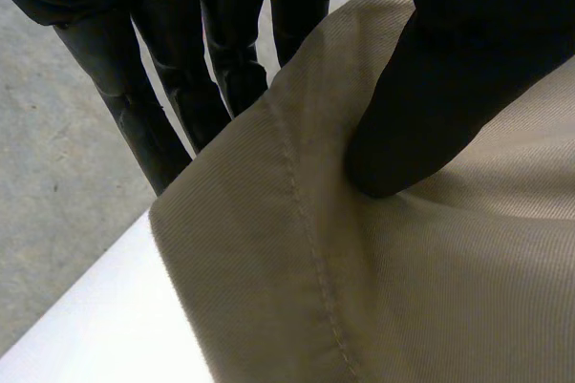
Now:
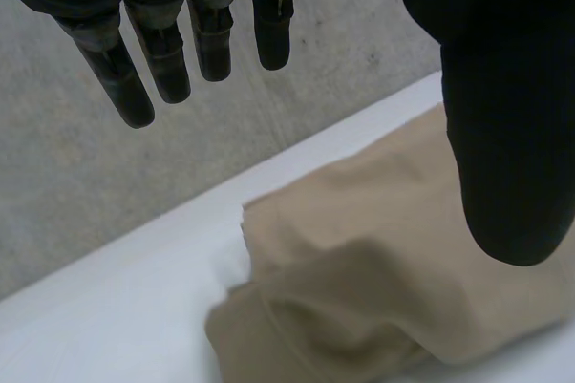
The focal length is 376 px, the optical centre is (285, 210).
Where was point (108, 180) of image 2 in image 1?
[19, 237]
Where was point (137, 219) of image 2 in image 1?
[72, 270]
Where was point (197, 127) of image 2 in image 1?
[110, 140]
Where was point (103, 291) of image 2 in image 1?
[78, 372]
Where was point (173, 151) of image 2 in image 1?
[90, 176]
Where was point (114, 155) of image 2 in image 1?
[15, 203]
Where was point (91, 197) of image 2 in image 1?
[3, 264]
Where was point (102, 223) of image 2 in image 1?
[30, 291]
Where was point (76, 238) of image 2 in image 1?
[1, 320]
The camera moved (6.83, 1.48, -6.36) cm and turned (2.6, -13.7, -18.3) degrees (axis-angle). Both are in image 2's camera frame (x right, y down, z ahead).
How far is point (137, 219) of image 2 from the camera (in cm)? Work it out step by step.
In image 1: (72, 270)
Lens distortion: small
Corrected for the turn = (72, 270) rotated by (-2.6, 13.7, 18.3) degrees = (167, 230)
Shift in x = 167 − 137 = 30 px
Pixels from centre = 167 − 285 = -118 px
Depth = (focal length × move right − pixels from centre × move ahead) / shift = (376 × 6.83 − (-118) × (-6.36)) / 30 = (2568.08 − 750.48) / 30 = 1817.6 / 30 = 60.6 cm
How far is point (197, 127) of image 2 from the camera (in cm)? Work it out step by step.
In image 1: (110, 140)
Lens distortion: small
Corrected for the turn = (110, 140) rotated by (-2.6, 13.7, 18.3) degrees = (235, 128)
Shift in x = 235 − 197 = 38 px
Pixels from centre = 235 − 285 = -50 px
Depth = (focal length × move right − pixels from centre × move ahead) / shift = (376 × 6.83 − (-50) × (-6.36)) / 38 = (2568.08 − 318) / 38 = 2250.08 / 38 = 59.2 cm
